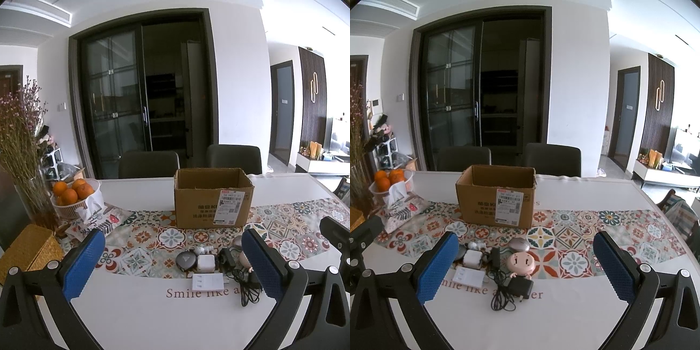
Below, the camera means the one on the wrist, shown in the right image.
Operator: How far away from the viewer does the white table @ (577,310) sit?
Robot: Roughly 26.5 centimetres from the viewpoint.
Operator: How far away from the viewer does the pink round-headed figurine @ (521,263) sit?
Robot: Roughly 35.3 centimetres from the viewpoint.
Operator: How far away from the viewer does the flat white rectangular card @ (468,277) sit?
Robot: Roughly 32.5 centimetres from the viewpoint.
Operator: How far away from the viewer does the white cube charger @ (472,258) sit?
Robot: Roughly 36.8 centimetres from the viewpoint.
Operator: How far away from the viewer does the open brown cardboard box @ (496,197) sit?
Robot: Roughly 46.4 centimetres from the viewpoint.
